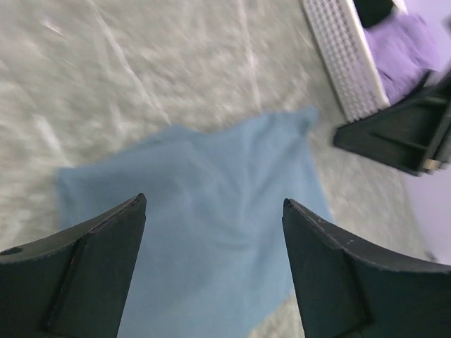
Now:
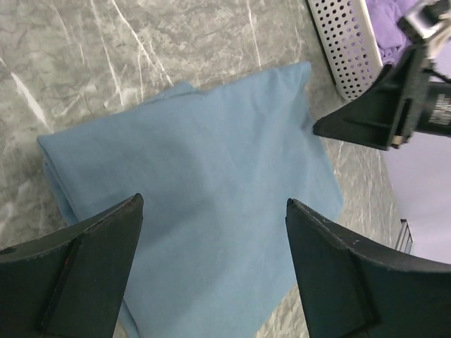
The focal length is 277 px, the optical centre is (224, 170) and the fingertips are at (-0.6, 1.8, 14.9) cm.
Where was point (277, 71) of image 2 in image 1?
[277, 115]
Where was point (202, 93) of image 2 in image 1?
[198, 134]
